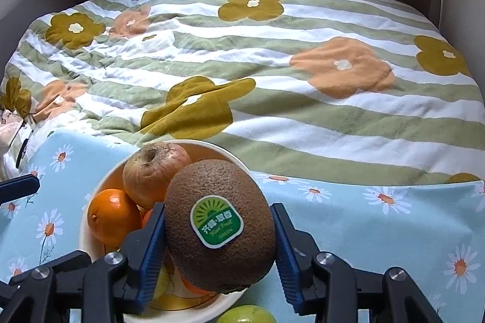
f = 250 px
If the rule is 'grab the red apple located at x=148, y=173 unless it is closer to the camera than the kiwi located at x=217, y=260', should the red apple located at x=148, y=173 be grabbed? Yes.
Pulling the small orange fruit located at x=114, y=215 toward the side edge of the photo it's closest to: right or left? Left.
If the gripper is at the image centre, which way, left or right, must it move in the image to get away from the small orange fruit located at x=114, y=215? Right.
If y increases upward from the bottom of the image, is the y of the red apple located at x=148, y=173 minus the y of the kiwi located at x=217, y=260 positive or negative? Positive.
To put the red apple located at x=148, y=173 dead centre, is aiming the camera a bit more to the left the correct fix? Yes.
